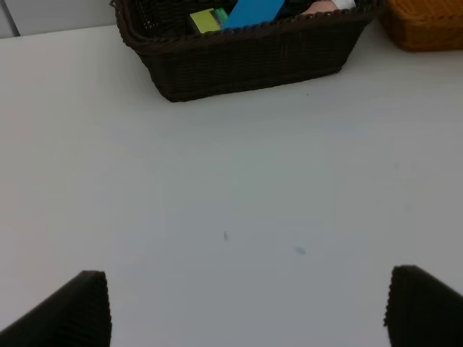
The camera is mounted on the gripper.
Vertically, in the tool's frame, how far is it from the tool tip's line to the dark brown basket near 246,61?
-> up 0.2 cm
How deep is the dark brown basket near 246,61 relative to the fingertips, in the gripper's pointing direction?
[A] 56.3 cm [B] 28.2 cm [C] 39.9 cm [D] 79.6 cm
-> [C]
